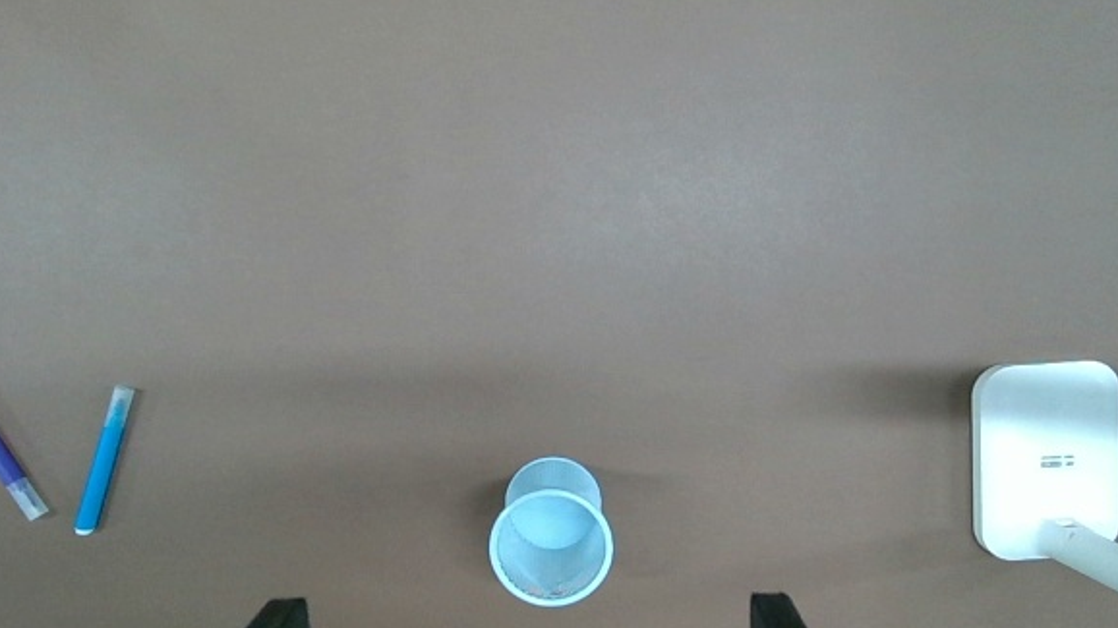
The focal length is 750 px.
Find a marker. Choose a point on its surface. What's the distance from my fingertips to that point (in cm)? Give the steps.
Where the fingertips would meet: at (531, 609), depth ≈ 16.4 cm
Marker: at (122, 393), depth ≈ 62.8 cm
Forward = object depth - fingertip depth = 62.8 - 16.4 = 46.4 cm
Right of the fingertips ≈ -37.6 cm
Down from the fingertips ≈ -1.2 cm
Total distance = √(forward² + right² + down²) = √(46.4² + (-37.6)² + (-1.2)²) = 59.7 cm
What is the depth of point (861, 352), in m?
0.63
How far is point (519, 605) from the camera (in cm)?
65.5
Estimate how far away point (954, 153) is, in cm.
61.5
